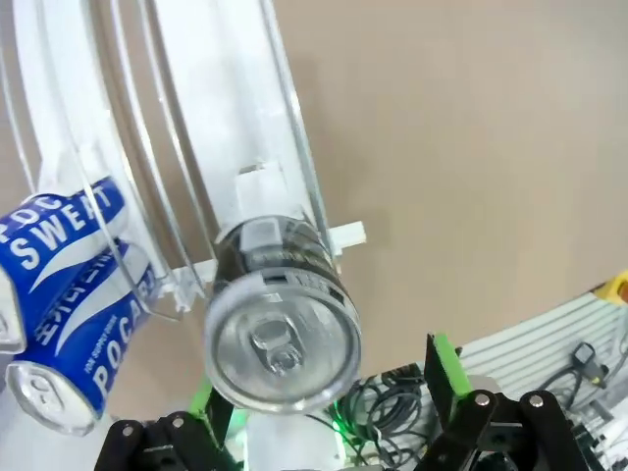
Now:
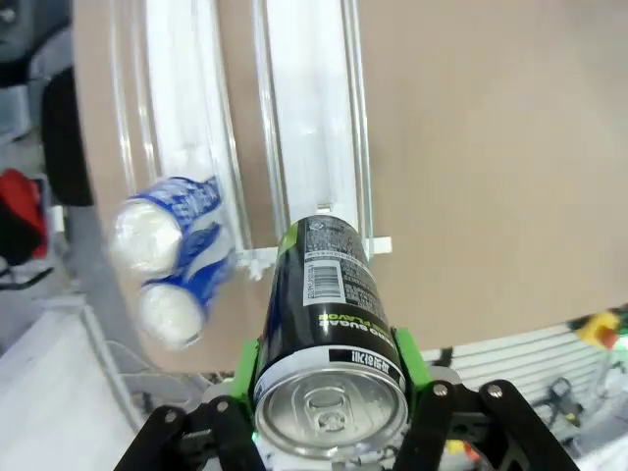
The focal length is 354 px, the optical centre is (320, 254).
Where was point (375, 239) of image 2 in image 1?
[341, 228]
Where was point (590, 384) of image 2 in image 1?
[612, 342]
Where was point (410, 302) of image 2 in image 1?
[403, 301]
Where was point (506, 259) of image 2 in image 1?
[519, 226]
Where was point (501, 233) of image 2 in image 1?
[510, 192]
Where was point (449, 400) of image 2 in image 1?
on the gripper
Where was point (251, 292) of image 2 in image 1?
[193, 322]
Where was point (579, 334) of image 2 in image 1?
[599, 293]
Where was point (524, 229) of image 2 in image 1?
[537, 183]
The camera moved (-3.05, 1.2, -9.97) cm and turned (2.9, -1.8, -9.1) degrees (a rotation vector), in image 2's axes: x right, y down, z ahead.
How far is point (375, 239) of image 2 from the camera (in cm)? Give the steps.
In image 1: (341, 228)
Lens distortion: small
Without the rotation = (341, 228) rotated by (-2.9, 1.8, 9.1) degrees = (355, 250)
Parallax in x = 355 - 375 = -20 px
Pixels from centre = 355 - 320 = 35 px
Depth = (focal length · move right - pixels from centre · move ahead) / parallax = (354 · (-3.05) - 35 · (-9.97)) / (-20) = (-1079.7 - (-348.95)) / (-20) = -730.75 / (-20) = 36.5 cm
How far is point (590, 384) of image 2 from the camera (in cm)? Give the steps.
In image 1: (612, 342)
Lens distortion: too large to triangulate
Depth ≈ 67.0 cm
